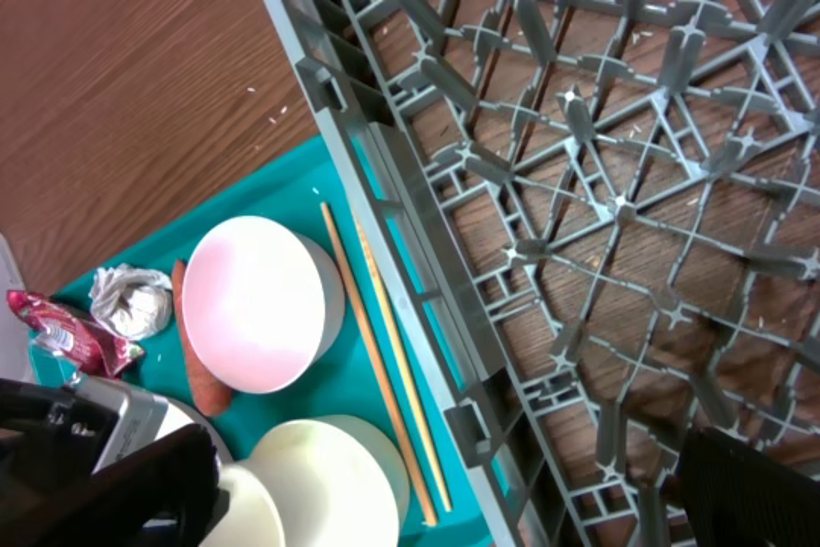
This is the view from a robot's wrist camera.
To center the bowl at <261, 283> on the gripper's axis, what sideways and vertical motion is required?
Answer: 12.8 centimetres to the left; 7.5 centimetres down
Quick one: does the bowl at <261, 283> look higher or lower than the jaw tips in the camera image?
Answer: higher
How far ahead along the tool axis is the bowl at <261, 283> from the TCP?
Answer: 22.7 centimetres
